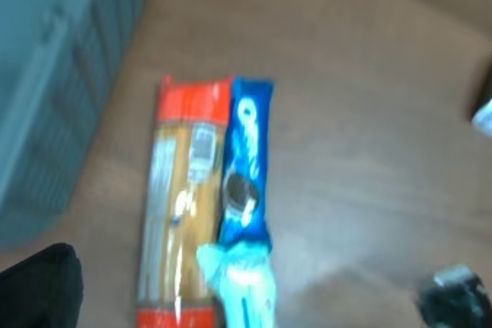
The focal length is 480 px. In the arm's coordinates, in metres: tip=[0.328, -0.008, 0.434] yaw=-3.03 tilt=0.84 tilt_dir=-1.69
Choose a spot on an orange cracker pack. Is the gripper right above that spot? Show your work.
Orange cracker pack: pixel (194, 108)
Spot straight below the gripper: (206, 277)
Offset right in the image ≈ -0.027 m
Offset up in the image ≈ 0.170 m
Image right, in the arm's axes = (cos(yaw), sin(yaw)) = (cos(-3.03), sin(-3.03)) = (-0.994, -0.111)
Image up, in the arm's axes = (-sin(yaw), cos(yaw)) = (0.111, -0.994)
Move = offset right · image right + offset up · image up = -0.027 · (-0.994, -0.111) + 0.170 · (0.111, -0.994) = (0.046, -0.166) m
New position = tip + move = (0.328, -0.008) + (0.046, -0.166) = (0.374, -0.174) m
Length of the move = √(0.046² + (-0.166)²) = 0.172 m
Lined up (within 0.02 m)? 0.172 ≥ 0.02, so no
